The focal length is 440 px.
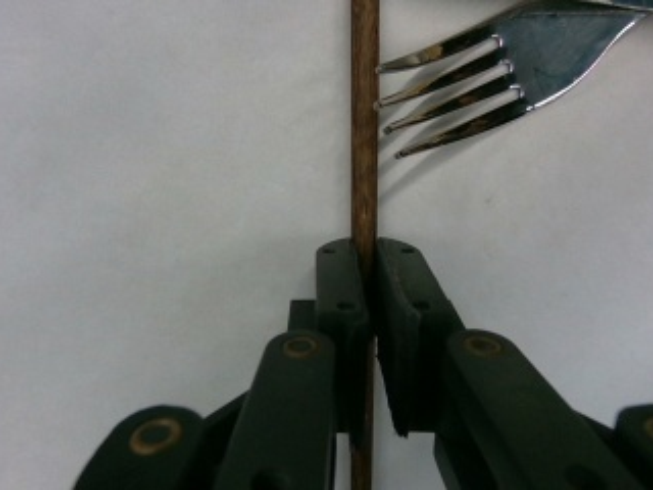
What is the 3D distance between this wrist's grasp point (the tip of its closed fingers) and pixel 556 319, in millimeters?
52

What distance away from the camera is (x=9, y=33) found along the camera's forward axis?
0.10 meters

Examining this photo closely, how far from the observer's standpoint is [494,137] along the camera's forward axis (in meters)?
0.11

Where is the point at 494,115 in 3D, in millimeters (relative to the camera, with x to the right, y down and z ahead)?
(42, -32, 109)

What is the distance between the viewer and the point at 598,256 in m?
0.12

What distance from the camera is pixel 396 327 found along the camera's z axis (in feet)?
0.25

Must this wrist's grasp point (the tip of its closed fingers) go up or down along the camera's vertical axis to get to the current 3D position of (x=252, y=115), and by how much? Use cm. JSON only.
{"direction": "up", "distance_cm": 3.9}

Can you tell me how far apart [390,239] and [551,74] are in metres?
0.06

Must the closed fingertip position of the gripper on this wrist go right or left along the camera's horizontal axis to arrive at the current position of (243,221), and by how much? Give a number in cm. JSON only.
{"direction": "left", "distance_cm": 3.1}

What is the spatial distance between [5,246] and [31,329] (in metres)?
0.02

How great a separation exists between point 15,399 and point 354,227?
96mm

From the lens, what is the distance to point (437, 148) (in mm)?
110

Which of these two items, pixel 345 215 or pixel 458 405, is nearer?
pixel 458 405

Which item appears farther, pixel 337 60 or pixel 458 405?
pixel 337 60

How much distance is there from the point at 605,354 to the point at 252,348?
93 mm

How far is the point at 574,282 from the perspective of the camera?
115 millimetres

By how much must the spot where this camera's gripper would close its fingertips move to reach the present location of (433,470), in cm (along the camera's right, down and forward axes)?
(1.9, 5.3, 0.5)

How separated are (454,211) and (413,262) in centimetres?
3.0

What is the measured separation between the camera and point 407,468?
4.49 inches

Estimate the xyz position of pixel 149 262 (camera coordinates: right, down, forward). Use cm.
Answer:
(-4.4, 0.4, 11.0)

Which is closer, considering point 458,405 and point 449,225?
point 458,405

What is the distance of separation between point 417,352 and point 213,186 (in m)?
0.07

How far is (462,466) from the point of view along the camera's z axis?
63 millimetres

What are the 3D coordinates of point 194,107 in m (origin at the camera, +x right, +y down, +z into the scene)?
(-0.032, -0.033, 0.107)

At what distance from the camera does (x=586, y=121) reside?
11.1cm
